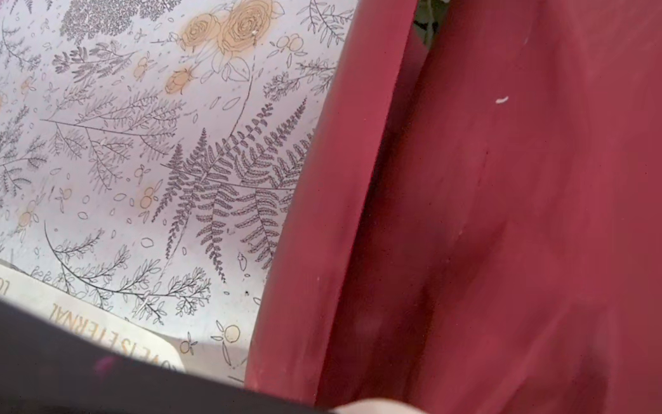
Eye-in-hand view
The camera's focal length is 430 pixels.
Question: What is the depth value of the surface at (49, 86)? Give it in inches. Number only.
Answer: 14.0

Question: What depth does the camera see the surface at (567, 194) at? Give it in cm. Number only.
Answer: 11.2

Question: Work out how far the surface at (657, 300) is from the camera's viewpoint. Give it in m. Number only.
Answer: 0.111

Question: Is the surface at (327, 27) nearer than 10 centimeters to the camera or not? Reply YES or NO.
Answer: NO

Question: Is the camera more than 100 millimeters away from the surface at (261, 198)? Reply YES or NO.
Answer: YES

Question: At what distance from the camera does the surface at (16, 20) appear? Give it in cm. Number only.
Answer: 43.2

